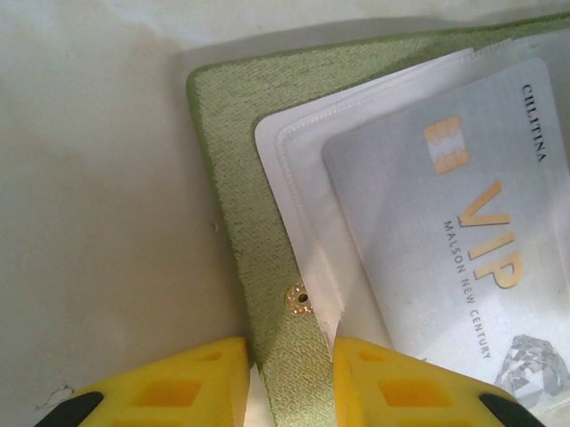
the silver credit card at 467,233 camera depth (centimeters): 8.8
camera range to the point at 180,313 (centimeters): 8.5
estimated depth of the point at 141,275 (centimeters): 8.0
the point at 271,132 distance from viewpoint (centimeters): 8.0
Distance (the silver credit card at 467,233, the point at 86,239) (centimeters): 8.3
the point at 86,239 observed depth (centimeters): 7.5
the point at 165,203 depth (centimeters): 7.9
